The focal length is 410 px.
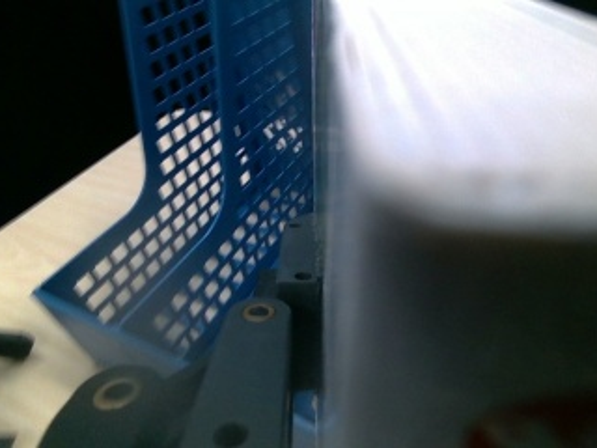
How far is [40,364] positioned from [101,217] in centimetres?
20.3

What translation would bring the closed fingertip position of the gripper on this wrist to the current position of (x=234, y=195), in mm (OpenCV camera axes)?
(-60, -30, 194)

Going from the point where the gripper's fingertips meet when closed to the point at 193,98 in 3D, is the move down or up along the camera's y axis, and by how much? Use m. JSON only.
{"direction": "up", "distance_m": 0.120}

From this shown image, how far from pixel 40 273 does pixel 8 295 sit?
3.5cm

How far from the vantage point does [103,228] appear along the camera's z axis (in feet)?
1.590

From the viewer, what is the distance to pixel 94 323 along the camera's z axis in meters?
0.252

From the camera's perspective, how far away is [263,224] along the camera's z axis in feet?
1.177

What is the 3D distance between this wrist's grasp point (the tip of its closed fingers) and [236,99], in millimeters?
205

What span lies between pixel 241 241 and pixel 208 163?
0.346 feet

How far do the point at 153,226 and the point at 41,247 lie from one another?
0.637 ft

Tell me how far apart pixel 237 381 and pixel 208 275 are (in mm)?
256

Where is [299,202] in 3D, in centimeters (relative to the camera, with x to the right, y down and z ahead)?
(0.1, -2.1, 39.7)

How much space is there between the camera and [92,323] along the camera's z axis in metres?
0.252

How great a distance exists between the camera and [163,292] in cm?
27.3

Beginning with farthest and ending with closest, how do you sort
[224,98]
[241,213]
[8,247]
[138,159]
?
[138,159] > [8,247] > [241,213] > [224,98]

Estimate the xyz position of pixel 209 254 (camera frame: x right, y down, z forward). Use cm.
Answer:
(-6.5, 2.3, 30.0)

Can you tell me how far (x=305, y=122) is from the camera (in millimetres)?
367

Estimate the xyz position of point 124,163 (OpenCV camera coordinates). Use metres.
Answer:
(-0.255, -0.089, 0.600)

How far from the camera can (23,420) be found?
310mm

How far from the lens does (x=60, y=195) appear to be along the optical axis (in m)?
0.561

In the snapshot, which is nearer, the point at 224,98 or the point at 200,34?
the point at 224,98

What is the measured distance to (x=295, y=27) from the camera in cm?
32.1

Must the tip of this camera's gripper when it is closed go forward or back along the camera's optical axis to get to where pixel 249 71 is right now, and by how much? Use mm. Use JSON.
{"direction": "forward", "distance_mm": 183}

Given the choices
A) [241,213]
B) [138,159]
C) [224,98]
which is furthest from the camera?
[138,159]

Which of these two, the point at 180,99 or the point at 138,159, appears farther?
the point at 138,159

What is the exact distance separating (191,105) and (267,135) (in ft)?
0.276

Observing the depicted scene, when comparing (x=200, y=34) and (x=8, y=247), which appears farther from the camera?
(x=8, y=247)
